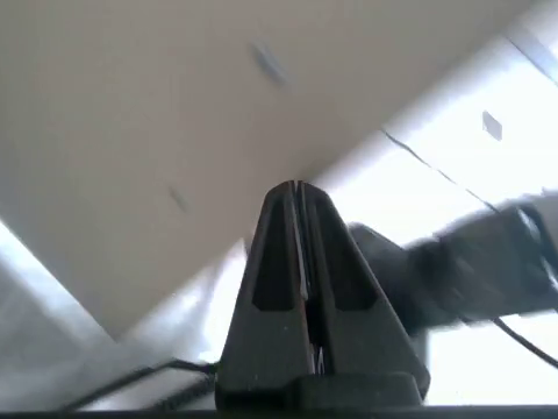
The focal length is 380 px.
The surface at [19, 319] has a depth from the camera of 59.0 cm.
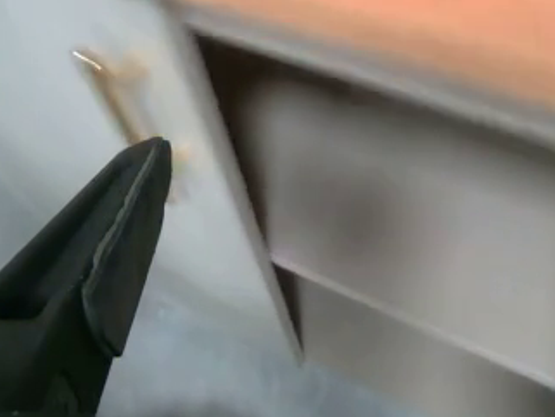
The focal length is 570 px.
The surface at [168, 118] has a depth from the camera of 38.6 cm.
